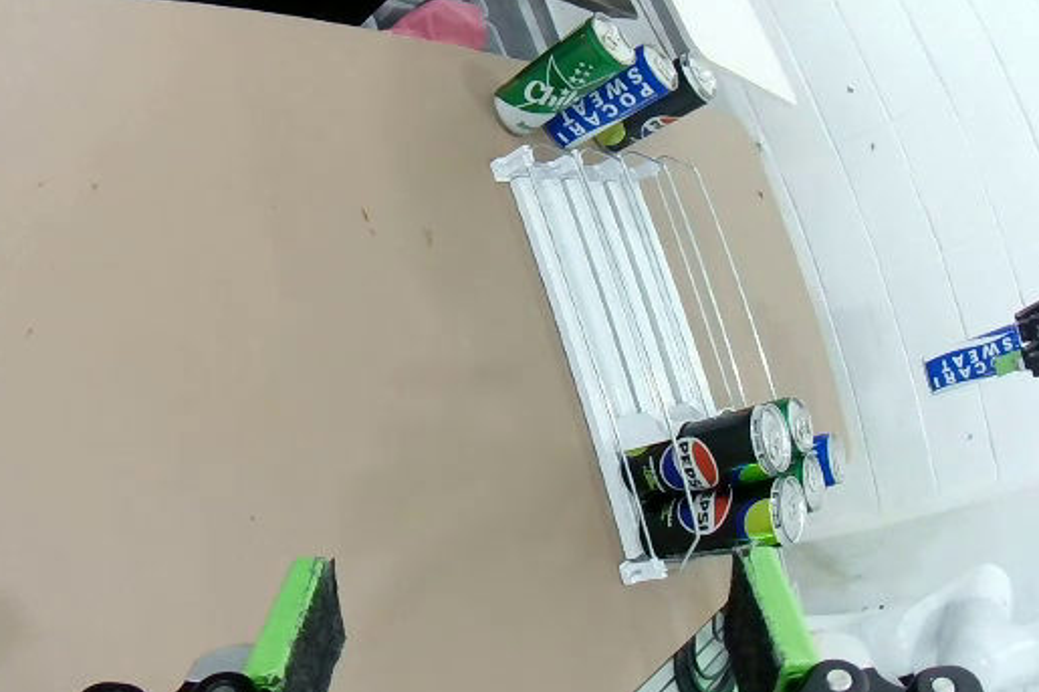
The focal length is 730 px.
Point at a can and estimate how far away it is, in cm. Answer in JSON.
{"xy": [594, 53], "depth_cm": 55.1}
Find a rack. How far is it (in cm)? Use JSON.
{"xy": [612, 218], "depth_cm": 70.7}
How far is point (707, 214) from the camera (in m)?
0.877
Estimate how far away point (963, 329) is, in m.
1.566
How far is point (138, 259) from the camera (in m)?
0.389
